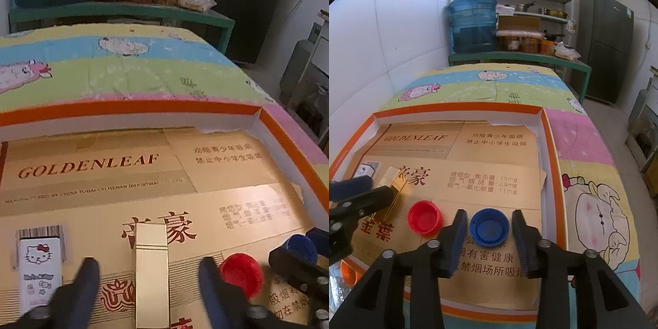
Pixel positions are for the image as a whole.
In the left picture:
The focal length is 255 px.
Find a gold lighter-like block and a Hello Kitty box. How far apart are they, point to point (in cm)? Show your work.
Gold lighter-like block: pixel (152, 277), depth ≈ 12.7 cm
Hello Kitty box: pixel (40, 273), depth ≈ 12.3 cm
Difference across the image ≈ 6.0 cm
Depth difference = 12.7 − 12.3 = 0.4 cm
Straight-line distance = √(difference across the image² + depth difference²) = √(6.0² + 0.4²) = 6.0 cm
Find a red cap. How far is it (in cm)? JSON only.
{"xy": [241, 275], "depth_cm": 15.0}
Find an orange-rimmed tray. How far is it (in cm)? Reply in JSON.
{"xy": [112, 106], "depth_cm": 20.7}
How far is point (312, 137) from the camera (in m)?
1.177
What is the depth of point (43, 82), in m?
0.279
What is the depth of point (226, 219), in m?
0.178
